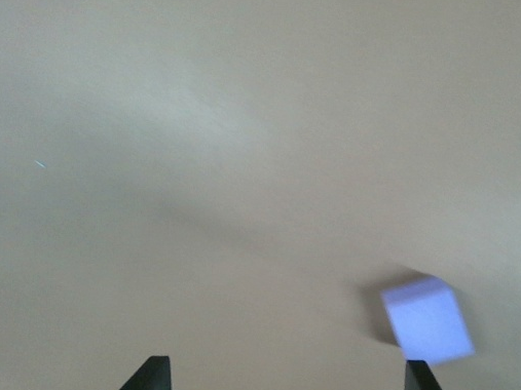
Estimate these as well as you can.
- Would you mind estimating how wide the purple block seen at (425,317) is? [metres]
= 0.060
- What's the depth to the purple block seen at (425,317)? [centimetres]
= 35.5
